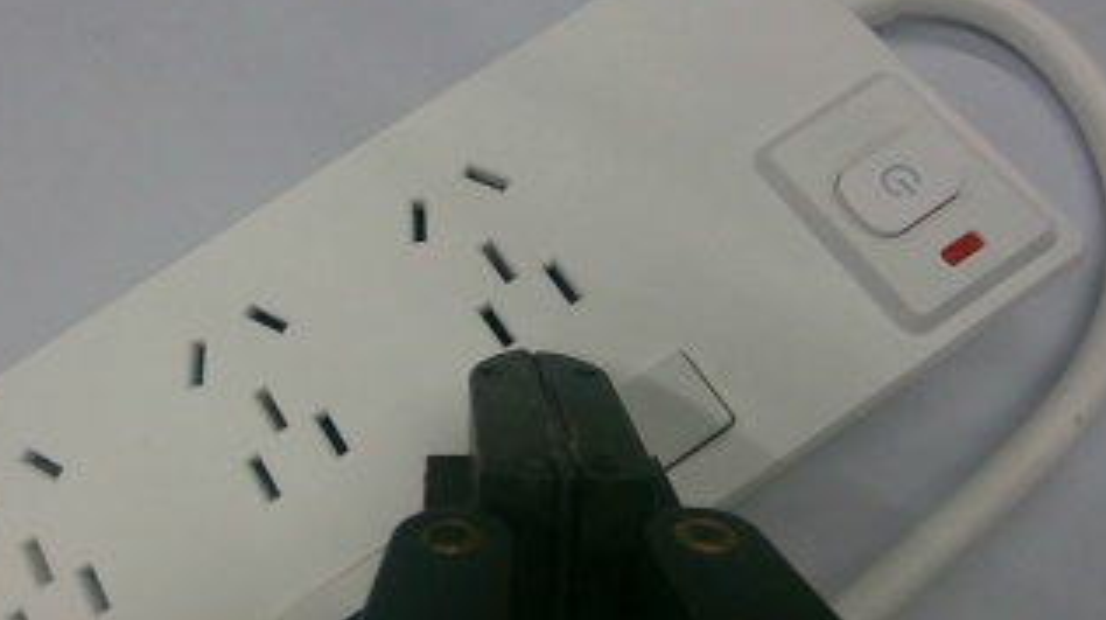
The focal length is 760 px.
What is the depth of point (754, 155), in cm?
12.7
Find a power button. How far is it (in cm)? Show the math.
Pixel: (904, 180)
Edges: (880, 151), (923, 215)
Span in the image = √((923 - 880)² + (215 - 151)²) = 77 px
Actual span ≈ 1.3 cm
Distance = focal length × actual span / span in the image = 760 × 1.3 / 77 = 12.8 cm
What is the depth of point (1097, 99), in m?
0.143
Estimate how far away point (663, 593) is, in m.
0.066
